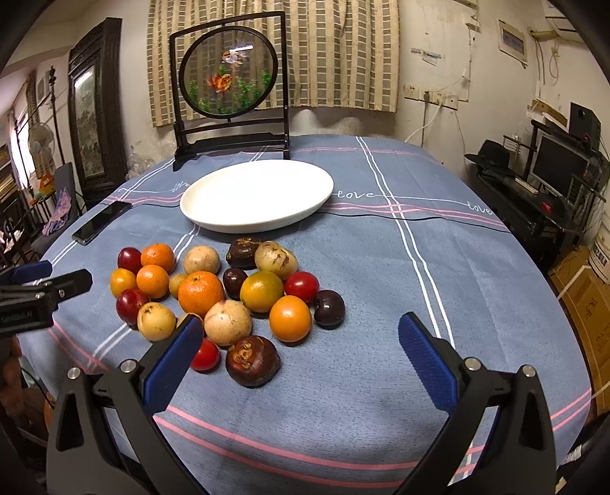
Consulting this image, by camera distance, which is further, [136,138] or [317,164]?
[136,138]

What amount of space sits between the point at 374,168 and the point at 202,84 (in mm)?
547

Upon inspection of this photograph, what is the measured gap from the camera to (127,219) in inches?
14.69

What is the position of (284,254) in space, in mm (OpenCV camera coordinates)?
(-17, 6, 231)

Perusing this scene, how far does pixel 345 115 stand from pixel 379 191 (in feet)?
3.14

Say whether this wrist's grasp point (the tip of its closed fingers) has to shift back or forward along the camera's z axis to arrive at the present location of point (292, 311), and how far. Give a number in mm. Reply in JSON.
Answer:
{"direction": "forward", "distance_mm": 49}

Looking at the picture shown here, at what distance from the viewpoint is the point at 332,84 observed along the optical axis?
0.95 meters

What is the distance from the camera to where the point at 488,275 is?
8.88 inches

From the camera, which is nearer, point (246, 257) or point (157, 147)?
point (246, 257)

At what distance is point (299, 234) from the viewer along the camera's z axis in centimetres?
30.6

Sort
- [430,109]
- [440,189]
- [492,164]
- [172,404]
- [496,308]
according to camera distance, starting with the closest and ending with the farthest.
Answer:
[172,404]
[496,308]
[440,189]
[492,164]
[430,109]

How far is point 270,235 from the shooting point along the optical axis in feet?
1.01

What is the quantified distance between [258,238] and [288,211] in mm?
73

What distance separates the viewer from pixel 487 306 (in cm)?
19.1

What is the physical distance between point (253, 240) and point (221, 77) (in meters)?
0.57

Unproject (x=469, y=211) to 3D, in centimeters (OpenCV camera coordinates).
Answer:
(30.1, -6.7, 34.0)

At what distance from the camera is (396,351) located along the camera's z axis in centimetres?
17.0

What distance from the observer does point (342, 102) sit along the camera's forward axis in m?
1.03

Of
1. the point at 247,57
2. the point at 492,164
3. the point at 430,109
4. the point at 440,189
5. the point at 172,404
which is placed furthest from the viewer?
the point at 430,109

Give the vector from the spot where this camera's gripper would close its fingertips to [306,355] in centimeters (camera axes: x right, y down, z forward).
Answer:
(0.2, 5.0, 4.6)

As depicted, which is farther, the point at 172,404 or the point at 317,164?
the point at 317,164

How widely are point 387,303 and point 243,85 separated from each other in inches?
25.91

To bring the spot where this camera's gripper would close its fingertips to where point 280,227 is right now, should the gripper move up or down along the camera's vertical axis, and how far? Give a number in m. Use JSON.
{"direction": "up", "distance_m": 0.064}

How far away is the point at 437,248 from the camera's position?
0.27m

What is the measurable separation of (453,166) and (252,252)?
1422mm

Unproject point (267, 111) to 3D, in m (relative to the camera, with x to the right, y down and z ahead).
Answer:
(-0.184, -0.732, 1.092)

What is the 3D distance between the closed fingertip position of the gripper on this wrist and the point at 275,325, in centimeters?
5.8
